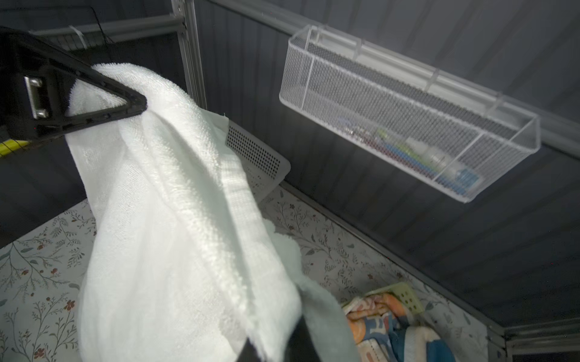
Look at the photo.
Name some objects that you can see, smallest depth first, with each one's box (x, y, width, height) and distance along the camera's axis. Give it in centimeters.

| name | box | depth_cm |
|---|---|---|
| white mesh basket | [280, 26, 260, 176] | 30.9 |
| colorful patterned towel | [343, 292, 112, 70] | 42.8 |
| green plastic basket | [365, 282, 60, 33] | 49.7 |

